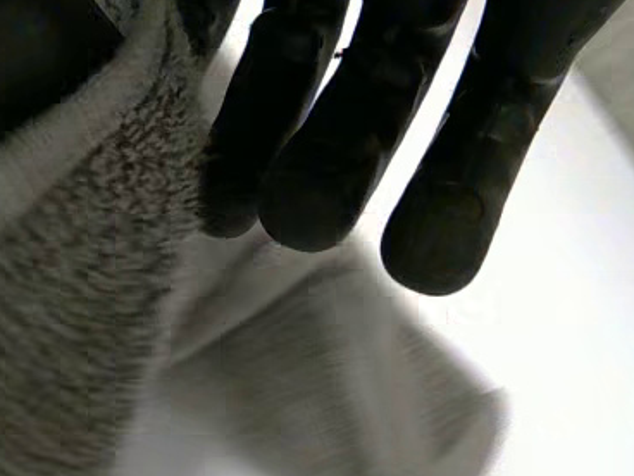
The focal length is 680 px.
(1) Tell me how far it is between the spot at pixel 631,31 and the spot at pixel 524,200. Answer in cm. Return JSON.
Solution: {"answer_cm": 27.0}
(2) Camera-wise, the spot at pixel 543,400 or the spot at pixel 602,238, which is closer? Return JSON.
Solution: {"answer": "spot at pixel 543,400"}
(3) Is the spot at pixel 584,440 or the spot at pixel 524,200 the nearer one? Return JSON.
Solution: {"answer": "spot at pixel 584,440"}
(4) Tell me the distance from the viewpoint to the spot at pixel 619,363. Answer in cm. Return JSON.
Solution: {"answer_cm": 43.0}
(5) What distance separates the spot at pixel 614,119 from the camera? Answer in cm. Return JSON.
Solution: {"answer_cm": 64.8}
